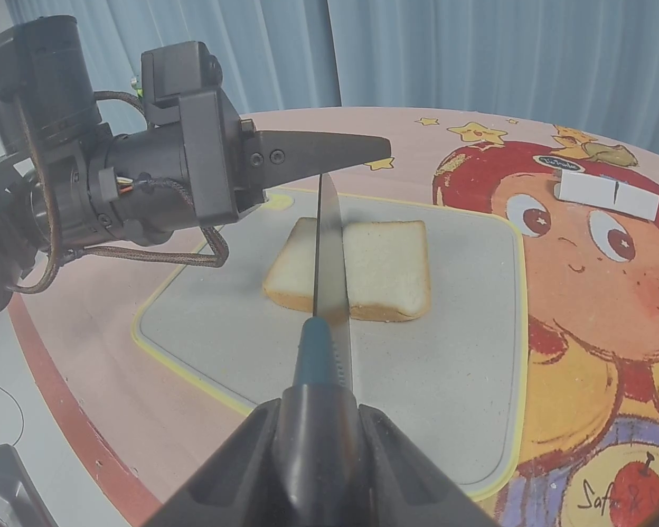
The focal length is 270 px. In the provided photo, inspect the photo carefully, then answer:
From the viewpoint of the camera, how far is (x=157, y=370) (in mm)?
157

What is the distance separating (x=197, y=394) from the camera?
144 mm

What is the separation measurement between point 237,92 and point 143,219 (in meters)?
1.255

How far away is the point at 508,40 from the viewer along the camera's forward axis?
1.916 feet

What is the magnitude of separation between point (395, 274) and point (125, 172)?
153mm

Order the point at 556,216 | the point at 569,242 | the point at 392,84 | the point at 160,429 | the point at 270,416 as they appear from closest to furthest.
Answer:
the point at 270,416 → the point at 160,429 → the point at 569,242 → the point at 556,216 → the point at 392,84

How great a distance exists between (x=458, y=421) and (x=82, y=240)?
0.216 m

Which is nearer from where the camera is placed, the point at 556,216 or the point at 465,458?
the point at 465,458

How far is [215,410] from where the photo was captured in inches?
5.36

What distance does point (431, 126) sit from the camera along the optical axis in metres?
0.368

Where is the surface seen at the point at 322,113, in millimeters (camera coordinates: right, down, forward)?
(-12, -284, 480)

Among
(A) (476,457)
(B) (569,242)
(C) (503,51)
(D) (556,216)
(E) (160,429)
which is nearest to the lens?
(A) (476,457)

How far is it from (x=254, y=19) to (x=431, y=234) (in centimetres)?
112.3

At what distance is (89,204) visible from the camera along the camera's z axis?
103 millimetres

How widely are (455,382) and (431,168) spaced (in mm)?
228

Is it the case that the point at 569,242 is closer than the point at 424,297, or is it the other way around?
the point at 424,297

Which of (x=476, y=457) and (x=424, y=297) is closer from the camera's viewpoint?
(x=476, y=457)

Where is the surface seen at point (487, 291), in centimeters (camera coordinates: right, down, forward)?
(10.0, 1.8, 16.0)

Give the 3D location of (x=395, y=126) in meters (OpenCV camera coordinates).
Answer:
(0.100, -0.206, 0.382)

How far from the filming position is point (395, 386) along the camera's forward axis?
0.430 feet

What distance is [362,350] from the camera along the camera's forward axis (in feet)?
0.487

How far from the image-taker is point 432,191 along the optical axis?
0.818ft

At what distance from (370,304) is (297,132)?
98 mm
